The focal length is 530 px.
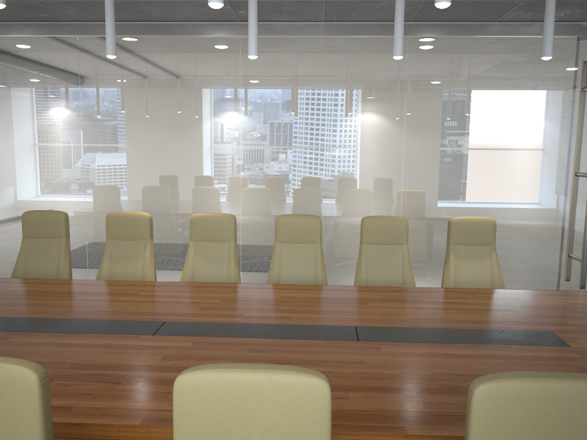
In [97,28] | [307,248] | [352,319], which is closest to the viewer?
[352,319]

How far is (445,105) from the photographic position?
20.9 feet

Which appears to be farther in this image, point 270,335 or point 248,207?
point 248,207

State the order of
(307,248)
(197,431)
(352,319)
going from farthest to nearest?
(307,248) > (352,319) > (197,431)

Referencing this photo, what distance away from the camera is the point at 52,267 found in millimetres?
4950

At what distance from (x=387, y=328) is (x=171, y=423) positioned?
1.60 metres

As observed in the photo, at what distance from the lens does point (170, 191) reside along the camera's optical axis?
668 cm

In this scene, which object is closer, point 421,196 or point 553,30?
point 553,30

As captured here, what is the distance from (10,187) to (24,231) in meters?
2.14

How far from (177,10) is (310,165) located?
7.63 ft

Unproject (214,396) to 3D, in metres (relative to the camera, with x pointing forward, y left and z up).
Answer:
(1.43, 0.22, -0.48)

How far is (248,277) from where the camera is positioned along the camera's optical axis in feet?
22.2

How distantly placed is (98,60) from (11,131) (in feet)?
4.74

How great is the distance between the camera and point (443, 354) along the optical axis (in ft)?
9.52

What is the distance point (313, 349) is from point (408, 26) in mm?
4638

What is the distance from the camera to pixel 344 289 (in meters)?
4.22

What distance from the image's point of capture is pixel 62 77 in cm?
656

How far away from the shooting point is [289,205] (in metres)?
6.63

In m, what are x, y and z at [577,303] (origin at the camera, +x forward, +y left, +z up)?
(3.91, -2.10, -0.62)

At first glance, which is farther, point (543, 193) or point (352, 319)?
point (543, 193)

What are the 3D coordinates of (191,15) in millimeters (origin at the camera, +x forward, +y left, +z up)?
(6069, 1160, 2334)

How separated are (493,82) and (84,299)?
16.8 ft

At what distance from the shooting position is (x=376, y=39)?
632cm
